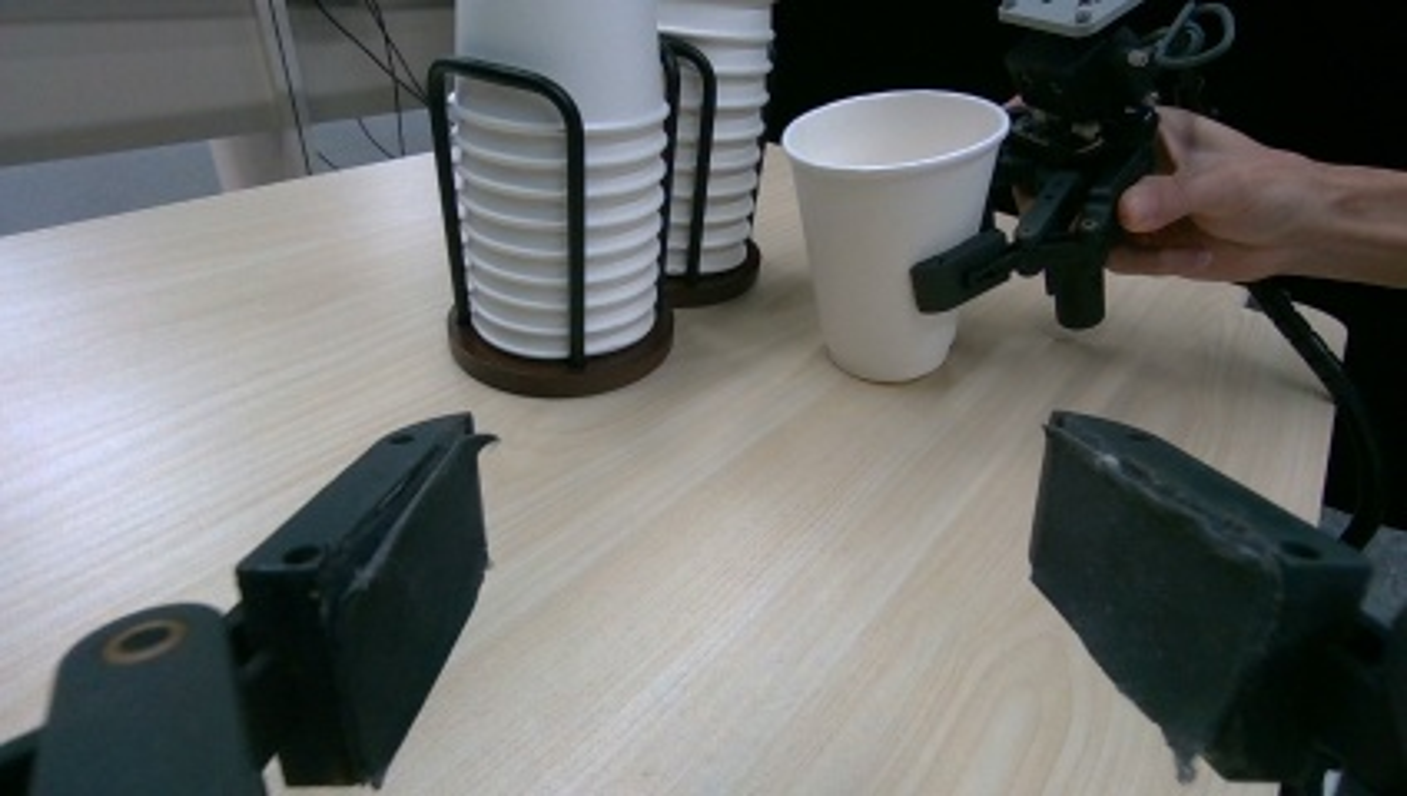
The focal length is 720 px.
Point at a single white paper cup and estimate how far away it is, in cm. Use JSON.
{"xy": [890, 233], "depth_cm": 28.7}
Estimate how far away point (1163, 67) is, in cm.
27.1
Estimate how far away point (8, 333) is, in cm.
31.2
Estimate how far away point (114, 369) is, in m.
0.298
